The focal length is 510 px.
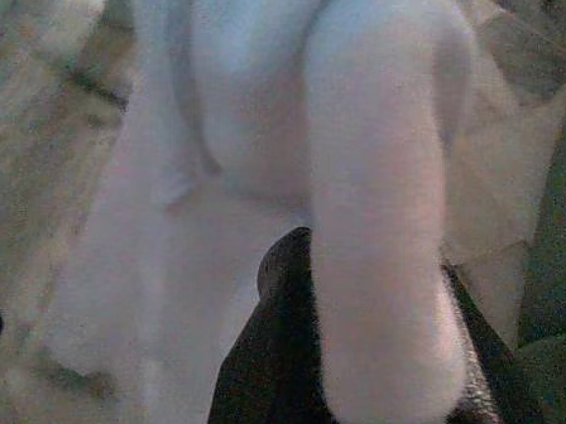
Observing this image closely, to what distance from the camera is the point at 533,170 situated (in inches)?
35.27

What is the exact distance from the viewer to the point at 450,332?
60mm

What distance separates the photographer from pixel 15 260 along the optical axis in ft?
2.327

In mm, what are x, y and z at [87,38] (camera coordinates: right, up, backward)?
(-340, 303, -897)

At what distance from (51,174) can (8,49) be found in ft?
0.848

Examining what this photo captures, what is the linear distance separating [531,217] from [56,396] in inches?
30.76

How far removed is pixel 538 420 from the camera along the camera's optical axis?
59mm

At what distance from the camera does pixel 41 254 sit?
28.28 inches

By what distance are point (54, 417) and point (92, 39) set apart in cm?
61.5

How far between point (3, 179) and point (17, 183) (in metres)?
0.020

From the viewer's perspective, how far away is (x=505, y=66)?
0.986 m

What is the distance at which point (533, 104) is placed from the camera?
95.5 cm

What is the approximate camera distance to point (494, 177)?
88.4 centimetres

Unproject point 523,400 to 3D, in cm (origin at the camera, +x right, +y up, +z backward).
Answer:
(2.9, -2.3, -5.9)

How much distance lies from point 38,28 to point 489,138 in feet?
2.699

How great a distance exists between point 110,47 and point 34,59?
0.123 meters

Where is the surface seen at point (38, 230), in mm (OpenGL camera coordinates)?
(-346, -26, -733)

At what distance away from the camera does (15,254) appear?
2.339 feet
